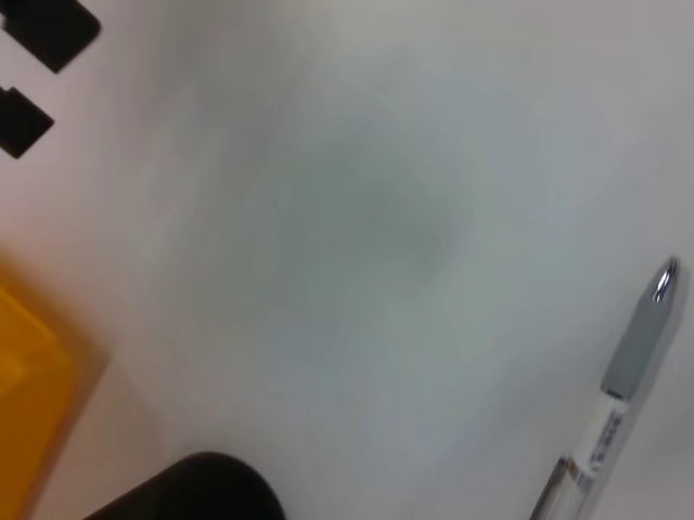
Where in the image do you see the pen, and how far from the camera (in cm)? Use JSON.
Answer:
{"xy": [624, 379], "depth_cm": 25.6}

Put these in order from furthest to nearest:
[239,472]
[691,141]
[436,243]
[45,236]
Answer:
[45,236]
[239,472]
[436,243]
[691,141]

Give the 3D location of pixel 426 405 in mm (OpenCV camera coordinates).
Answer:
(38, 63, 290)

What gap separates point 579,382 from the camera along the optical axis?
0.264 metres

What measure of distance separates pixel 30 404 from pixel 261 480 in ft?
0.387

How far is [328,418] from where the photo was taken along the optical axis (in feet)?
1.016

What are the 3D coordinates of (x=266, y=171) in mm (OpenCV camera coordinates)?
(-35, -43, 310)

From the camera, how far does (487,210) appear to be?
271mm

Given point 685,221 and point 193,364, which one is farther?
point 193,364

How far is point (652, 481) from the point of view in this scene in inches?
10.13

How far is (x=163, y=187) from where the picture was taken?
1.097 ft

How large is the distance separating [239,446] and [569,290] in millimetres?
176

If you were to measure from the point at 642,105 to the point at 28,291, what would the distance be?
0.325 meters

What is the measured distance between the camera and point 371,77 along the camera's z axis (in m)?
0.286

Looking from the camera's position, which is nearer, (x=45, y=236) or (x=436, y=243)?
(x=436, y=243)

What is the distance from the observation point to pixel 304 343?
0.311 m

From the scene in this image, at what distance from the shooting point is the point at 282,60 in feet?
0.991

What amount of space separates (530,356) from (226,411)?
15.2 centimetres
